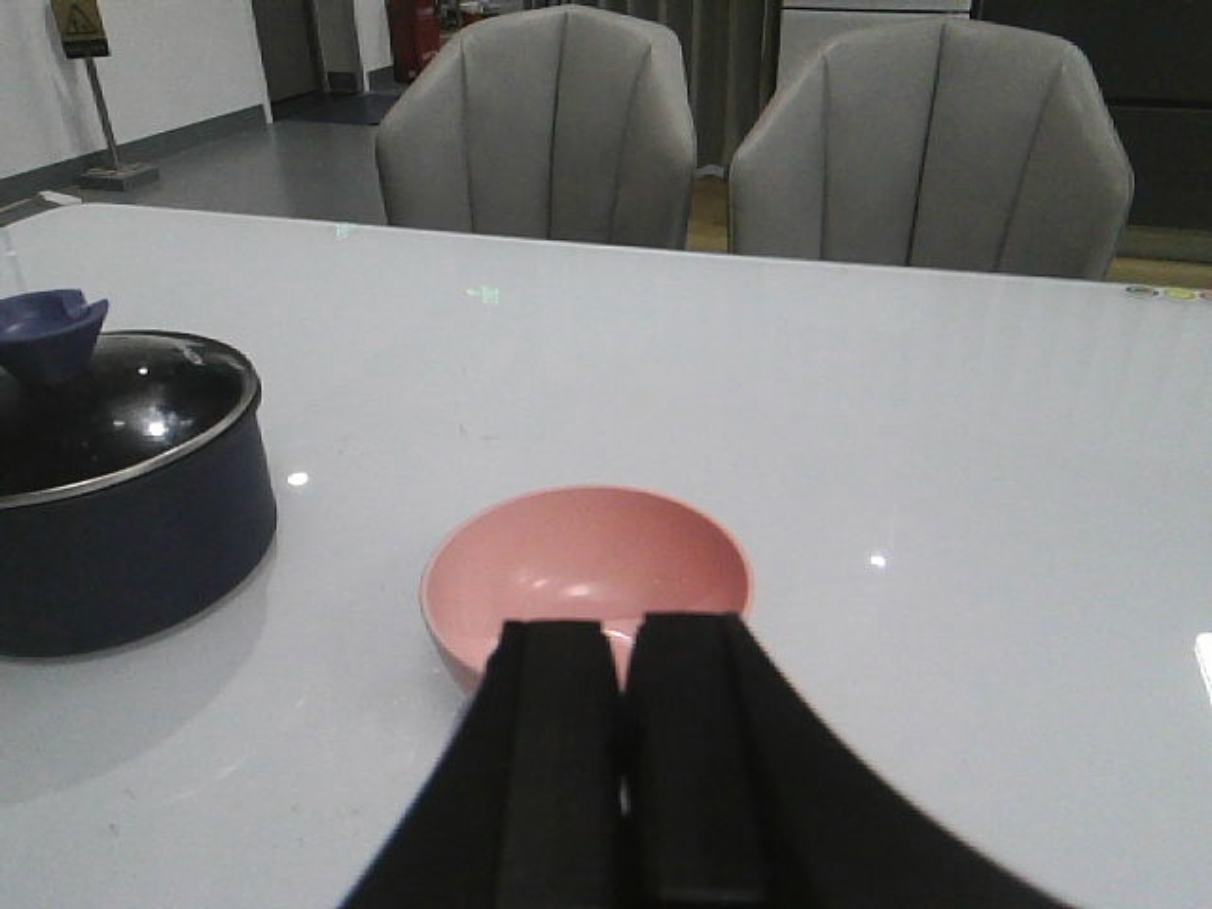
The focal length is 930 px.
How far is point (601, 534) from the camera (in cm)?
43.6
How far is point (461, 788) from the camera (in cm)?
8.3
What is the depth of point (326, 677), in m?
0.42
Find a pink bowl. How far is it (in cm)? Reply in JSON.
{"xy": [588, 576], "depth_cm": 43.6}
